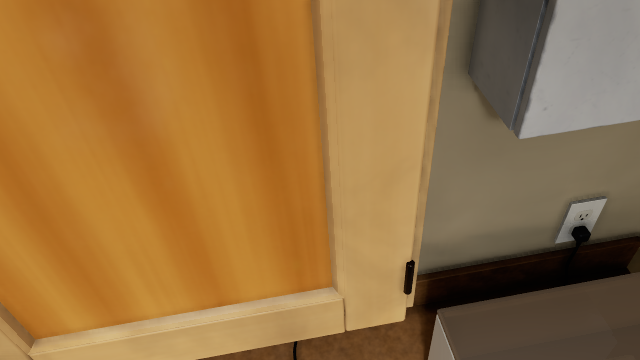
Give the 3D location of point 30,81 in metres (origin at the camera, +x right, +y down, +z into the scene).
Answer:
(-0.139, -0.047, 0.235)

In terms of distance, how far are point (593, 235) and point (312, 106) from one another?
36.56 inches

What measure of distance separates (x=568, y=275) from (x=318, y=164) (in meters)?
0.948

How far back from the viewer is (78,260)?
326 mm

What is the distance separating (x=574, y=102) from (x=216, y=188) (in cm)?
42.4

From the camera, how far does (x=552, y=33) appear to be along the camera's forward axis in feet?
1.542

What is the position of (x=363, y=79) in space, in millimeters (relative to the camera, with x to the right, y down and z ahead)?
(23, -53, 256)

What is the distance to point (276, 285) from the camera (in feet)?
1.253

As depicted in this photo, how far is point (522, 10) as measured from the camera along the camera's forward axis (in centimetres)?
50.7

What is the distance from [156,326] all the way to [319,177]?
0.188 metres

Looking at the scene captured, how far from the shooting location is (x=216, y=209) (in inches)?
12.38

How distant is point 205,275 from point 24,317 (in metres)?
0.135

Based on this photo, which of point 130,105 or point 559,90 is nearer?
point 130,105

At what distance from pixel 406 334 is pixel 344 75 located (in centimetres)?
84.0

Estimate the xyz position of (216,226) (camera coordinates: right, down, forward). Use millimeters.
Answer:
(-69, 31, 325)

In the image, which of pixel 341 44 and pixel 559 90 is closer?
pixel 341 44

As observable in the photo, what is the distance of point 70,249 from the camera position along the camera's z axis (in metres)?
0.317

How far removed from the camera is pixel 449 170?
2.608 ft

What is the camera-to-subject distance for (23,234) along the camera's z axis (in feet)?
0.990

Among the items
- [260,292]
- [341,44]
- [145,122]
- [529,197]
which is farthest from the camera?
[529,197]

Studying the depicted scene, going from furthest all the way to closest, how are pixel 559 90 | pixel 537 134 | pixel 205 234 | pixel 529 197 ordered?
pixel 529 197 > pixel 537 134 > pixel 559 90 > pixel 205 234

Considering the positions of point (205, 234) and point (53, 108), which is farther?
point (205, 234)

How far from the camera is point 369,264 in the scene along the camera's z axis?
37.0 cm
